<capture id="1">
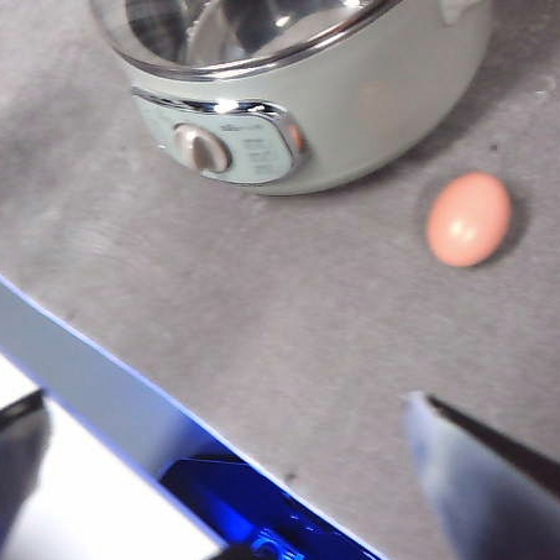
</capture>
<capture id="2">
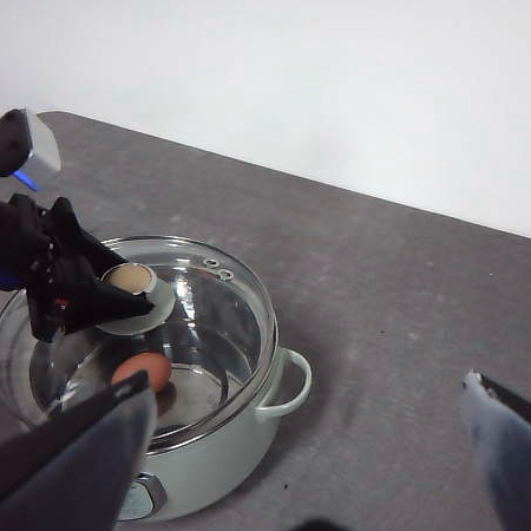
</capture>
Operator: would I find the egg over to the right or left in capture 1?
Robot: right
